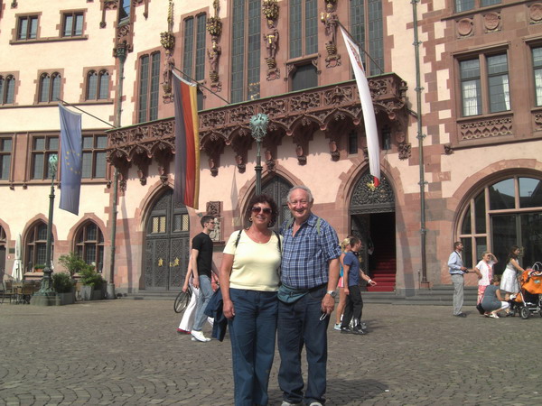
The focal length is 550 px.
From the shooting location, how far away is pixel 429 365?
22.2 ft

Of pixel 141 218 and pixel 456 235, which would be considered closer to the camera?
pixel 456 235

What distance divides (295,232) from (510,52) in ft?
52.8

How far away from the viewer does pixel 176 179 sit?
1894 cm

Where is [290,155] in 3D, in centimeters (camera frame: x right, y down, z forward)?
(79, -192, 2234)

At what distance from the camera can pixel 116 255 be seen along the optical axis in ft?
88.8

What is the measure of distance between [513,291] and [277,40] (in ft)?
48.8

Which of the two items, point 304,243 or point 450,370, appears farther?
point 450,370

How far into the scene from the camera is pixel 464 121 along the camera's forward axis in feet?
61.5

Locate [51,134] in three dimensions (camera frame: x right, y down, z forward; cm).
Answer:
(-1189, -369, 2988)

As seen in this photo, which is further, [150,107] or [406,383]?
[150,107]

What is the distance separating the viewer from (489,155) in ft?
59.4

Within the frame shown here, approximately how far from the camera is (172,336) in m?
9.83

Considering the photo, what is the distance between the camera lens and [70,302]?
2080 cm

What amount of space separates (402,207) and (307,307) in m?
15.1

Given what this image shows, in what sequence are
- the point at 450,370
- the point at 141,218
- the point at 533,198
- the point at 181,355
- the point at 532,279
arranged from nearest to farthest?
the point at 450,370 → the point at 181,355 → the point at 532,279 → the point at 533,198 → the point at 141,218

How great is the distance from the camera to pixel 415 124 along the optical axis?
19.6 meters

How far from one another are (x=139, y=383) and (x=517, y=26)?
57.2ft

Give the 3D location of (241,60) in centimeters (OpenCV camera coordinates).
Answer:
(-131, -634, 2461)

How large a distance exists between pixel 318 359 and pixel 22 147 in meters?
29.0

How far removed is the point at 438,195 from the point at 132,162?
49.7ft

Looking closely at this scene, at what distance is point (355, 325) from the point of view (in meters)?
10.2

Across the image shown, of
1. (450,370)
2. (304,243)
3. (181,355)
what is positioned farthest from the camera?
(181,355)
